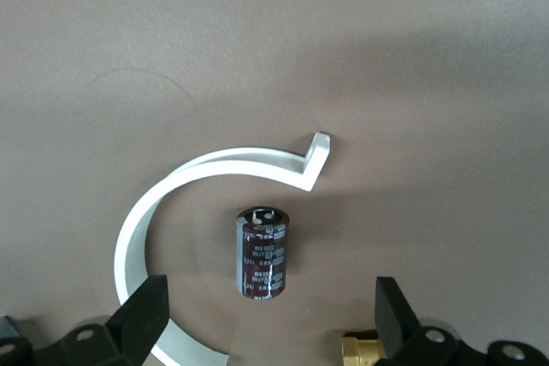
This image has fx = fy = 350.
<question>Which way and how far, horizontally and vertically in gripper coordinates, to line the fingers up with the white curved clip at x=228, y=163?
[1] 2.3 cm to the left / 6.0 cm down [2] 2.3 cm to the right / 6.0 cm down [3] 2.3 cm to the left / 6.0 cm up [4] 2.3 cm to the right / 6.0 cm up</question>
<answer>[3]</answer>
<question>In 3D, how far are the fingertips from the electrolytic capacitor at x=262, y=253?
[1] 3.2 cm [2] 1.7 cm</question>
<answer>[1]</answer>
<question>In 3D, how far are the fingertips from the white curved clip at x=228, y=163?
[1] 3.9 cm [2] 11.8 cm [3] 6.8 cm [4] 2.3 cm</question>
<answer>[3]</answer>
